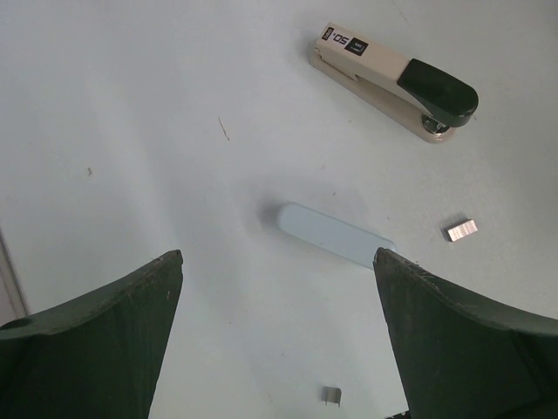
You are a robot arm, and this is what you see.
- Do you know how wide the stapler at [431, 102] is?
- 5.2 centimetres.
